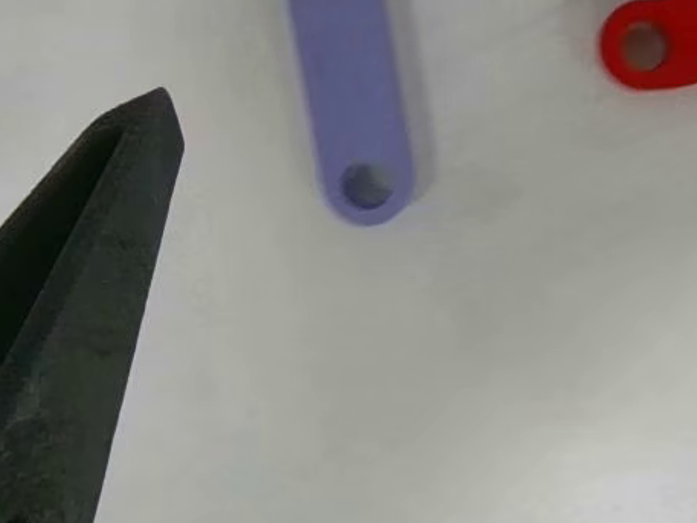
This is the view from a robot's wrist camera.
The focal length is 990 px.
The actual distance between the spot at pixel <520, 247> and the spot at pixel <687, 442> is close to 0.054m.
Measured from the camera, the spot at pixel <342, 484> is 0.216m away.
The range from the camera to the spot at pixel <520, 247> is 0.199m.
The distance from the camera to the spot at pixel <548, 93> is 0.192m.
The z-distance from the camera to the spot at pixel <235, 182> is 0.207m.
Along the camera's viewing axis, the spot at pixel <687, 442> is 0.201m out.
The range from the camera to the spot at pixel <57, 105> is 0.210m.
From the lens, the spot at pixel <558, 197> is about 0.196m away.
